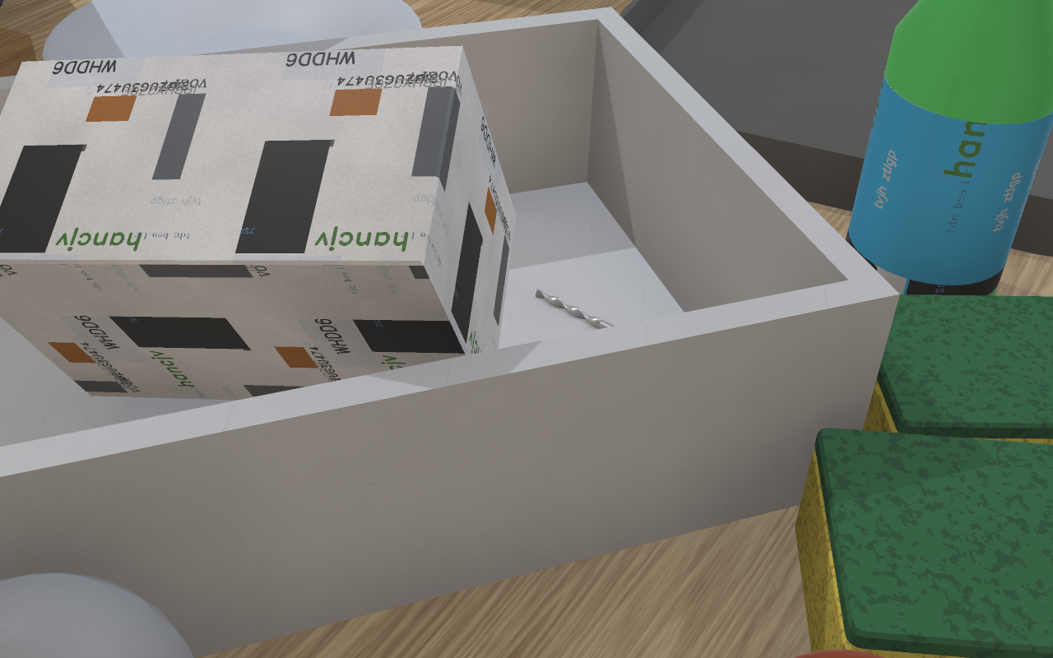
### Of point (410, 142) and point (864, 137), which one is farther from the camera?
Point (864, 137) is the farther one.

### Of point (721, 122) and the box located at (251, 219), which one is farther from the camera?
Point (721, 122) is the farther one.

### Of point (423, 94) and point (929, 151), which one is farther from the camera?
Point (929, 151) is the farther one.

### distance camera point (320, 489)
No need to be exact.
Depth: 28 cm.

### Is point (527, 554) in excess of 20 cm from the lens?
Yes.

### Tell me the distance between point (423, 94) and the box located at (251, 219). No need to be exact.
5 cm or so.

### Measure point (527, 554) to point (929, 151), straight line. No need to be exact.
My estimate is 18 cm.

